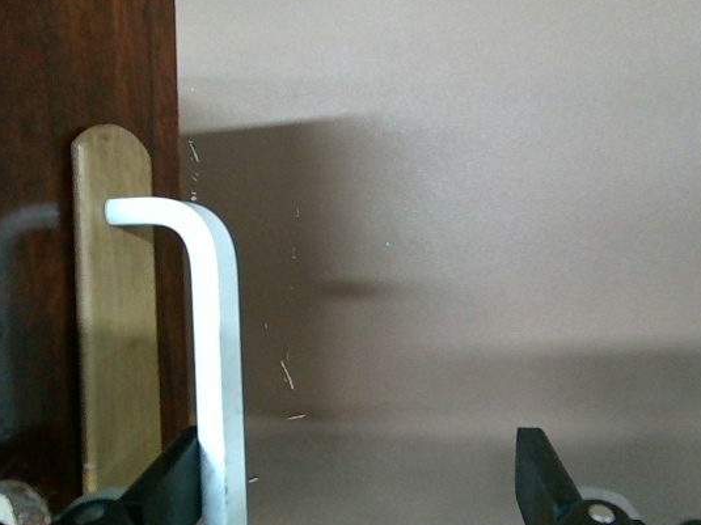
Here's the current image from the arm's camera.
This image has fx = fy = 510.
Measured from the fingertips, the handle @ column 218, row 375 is 6 cm away.
